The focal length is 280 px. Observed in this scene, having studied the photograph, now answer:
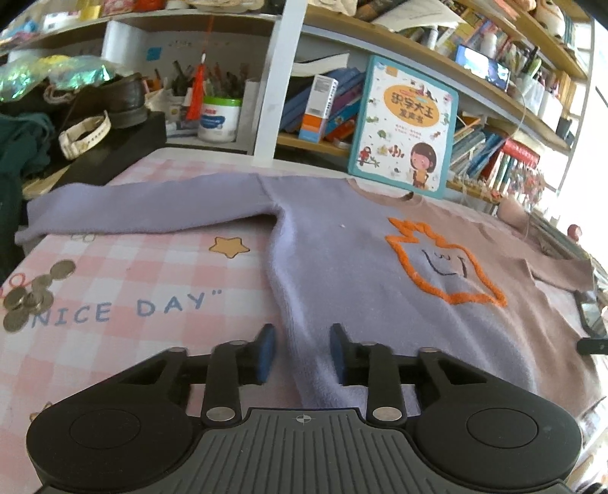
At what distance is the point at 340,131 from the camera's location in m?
0.59

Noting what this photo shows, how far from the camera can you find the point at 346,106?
1.859 feet

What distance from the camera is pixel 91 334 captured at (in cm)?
13.3

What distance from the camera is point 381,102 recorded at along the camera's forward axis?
0.52m

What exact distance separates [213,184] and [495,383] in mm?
331

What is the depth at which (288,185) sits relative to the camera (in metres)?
0.36

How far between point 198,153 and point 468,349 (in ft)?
1.68

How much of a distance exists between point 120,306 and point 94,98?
41.1 centimetres

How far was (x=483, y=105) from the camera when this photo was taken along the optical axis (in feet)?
2.08

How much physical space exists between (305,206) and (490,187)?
671 mm

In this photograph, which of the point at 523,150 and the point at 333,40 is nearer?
the point at 333,40

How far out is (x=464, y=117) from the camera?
0.63 meters

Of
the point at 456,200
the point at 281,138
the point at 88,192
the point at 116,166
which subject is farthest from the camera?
the point at 456,200

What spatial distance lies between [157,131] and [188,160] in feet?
0.40

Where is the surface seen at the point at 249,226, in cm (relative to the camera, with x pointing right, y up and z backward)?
(-5.6, 3.5, -28.2)

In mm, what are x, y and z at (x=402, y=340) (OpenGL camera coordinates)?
(64, -51, -172)

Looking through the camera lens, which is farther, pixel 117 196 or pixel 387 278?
pixel 117 196

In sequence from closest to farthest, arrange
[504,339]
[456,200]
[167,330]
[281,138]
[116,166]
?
1. [167,330]
2. [504,339]
3. [116,166]
4. [281,138]
5. [456,200]

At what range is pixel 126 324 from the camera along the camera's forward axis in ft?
0.49

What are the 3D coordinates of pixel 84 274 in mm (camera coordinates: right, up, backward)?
(-168, -10, -169)

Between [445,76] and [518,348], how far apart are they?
0.70 meters

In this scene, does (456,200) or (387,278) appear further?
(456,200)

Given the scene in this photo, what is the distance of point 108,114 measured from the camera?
34.0cm
